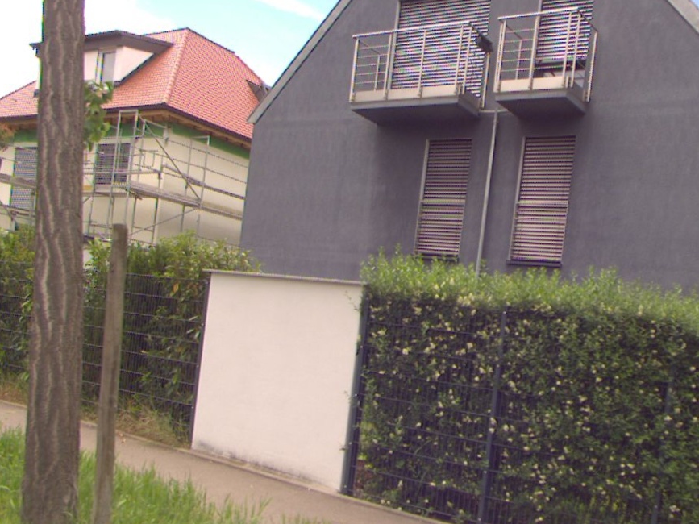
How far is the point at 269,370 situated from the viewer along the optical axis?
7.45 m

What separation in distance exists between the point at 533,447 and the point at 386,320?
66.3 inches

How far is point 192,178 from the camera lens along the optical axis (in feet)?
84.2

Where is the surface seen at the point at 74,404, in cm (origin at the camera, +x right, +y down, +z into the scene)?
(-126, 64, 381)

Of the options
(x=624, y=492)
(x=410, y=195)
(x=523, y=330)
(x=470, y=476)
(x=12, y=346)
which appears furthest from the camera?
(x=410, y=195)

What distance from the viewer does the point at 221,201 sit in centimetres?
2698

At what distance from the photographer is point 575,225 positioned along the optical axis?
13.7m

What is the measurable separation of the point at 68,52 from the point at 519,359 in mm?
3676

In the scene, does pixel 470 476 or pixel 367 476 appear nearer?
pixel 470 476

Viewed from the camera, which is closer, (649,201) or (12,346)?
(12,346)

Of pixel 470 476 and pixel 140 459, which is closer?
pixel 470 476

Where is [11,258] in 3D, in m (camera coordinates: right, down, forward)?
(-4.15, 0.00, 10.52)

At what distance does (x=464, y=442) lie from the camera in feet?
21.4

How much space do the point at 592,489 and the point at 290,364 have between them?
299 centimetres

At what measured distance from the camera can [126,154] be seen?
2438 centimetres

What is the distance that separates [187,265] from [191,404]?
1.39 m

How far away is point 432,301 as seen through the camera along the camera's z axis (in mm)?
6511

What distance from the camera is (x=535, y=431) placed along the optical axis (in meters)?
5.82

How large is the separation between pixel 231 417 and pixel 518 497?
2996 mm

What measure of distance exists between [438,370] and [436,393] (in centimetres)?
22

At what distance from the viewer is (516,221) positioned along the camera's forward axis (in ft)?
47.5

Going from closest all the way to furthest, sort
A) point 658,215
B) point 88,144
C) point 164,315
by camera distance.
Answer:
point 88,144, point 164,315, point 658,215

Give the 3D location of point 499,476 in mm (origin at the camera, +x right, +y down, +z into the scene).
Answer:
(1171, 1614, 6010)
